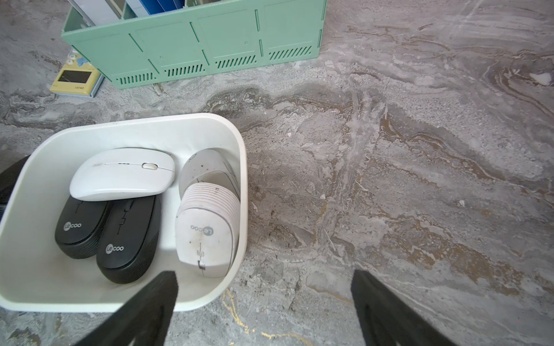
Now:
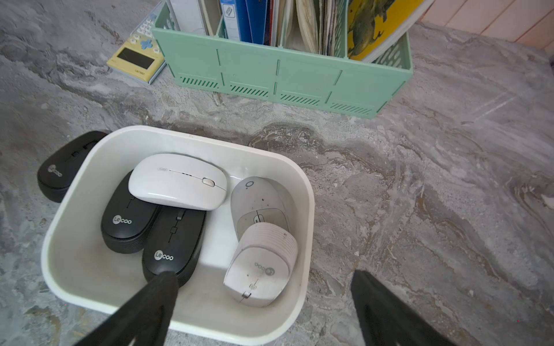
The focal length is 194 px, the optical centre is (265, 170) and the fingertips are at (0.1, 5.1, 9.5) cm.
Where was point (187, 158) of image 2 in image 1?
[127, 149]
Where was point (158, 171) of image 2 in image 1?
[94, 167]
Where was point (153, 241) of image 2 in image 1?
[105, 237]
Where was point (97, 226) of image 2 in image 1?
[53, 239]
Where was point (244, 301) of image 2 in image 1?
[206, 274]
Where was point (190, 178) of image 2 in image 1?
[128, 166]
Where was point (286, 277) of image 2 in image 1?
[228, 233]
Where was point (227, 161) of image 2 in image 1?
[167, 141]
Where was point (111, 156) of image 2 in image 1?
[52, 167]
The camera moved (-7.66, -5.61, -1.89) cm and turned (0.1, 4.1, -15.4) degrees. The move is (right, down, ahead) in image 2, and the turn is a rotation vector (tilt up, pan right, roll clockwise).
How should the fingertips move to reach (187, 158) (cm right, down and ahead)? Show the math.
Same point in image 1: (127, 149)
Lens distortion: small
Corrected for the turn = (127, 149) rotated by (-0.1, -4.1, 15.4) degrees = (116, 108)
Shift in x = 116 - 187 = -71 px
Pixels from centre = 116 - 265 = -149 px
Depth = (focal length × move right - pixels from centre × move ahead) / shift = (194 × (-7.66) - (-149) × (-1.89)) / (-71) = (-1486.04 - 281.61) / (-71) = -1767.65 / (-71) = 24.9 cm
Right of the camera = (x - centre x) × depth / focal length = (187 - 265) × 24.9 / 194 = -10.0 cm
Down from the camera = (y - centre y) × depth / focal length = (158 - 170) × 24.9 / 194 = -1.5 cm
Offset = (right, down, depth) - fingertips = (-10.0, -1.5, 24.9) - (0.1, 5.1, 9.5) = (-10.1, -6.6, 15.4) cm
If I closed now, would that point be between the fingertips? no
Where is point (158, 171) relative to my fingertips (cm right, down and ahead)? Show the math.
Same point in image 1: (94, 167)
Lens distortion: small
Corrected for the turn = (94, 167) rotated by (-0.1, -4.1, 15.4) degrees = (75, 117)
Shift in x = 75 - 158 = -83 px
Pixels from centre = 75 - 265 = -190 px
Depth = (focal length × move right - pixels from centre × move ahead) / shift = (194 × (-7.66) - (-190) × (-1.89)) / (-83) = (-1486.04 - 359.1) / (-83) = -1845.14 / (-83) = 22.2 cm
Right of the camera = (x - centre x) × depth / focal length = (158 - 265) × 22.2 / 194 = -12.2 cm
Down from the camera = (y - centre y) × depth / focal length = (171 - 170) × 22.2 / 194 = 0.1 cm
Offset = (right, down, depth) - fingertips = (-12.2, 0.1, 22.2) - (0.1, 5.1, 9.5) = (-12.3, -5.0, 12.7) cm
If I closed now, would that point be between the fingertips? no
